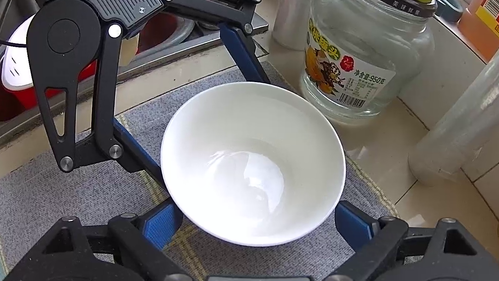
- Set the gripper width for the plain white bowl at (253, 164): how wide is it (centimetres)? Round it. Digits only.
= 10
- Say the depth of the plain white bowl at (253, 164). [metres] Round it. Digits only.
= 0.18
